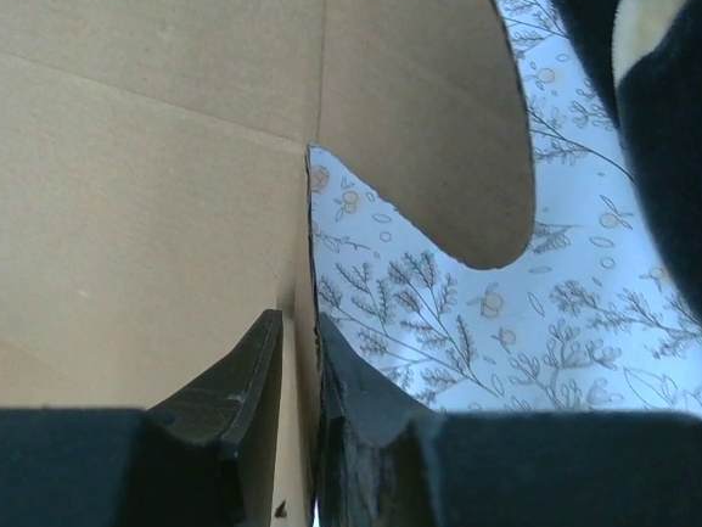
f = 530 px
**Question:** How far does the surface at [528, 0] sit from the surface at [694, 218]? [inches] A rough figure will do. Answer in JSON.
**Answer:** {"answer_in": 6}

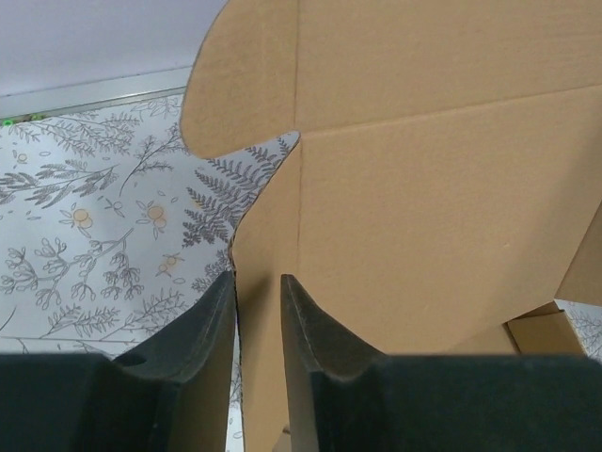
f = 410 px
**Question:** How far does the surface at [372, 175] sit from the surface at [148, 202]? [inches] A rough figure will do. Answer in JSON.
**Answer:** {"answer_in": 9}

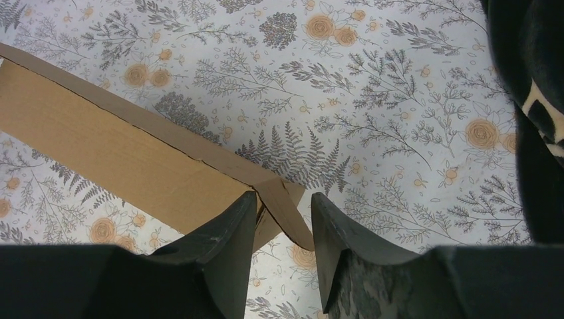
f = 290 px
**Question:** How far does the surface at [326, 139] sit from the surface at [390, 66]? [inches] A rough figure will do. Answer in JSON.
**Answer:** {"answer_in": 5}

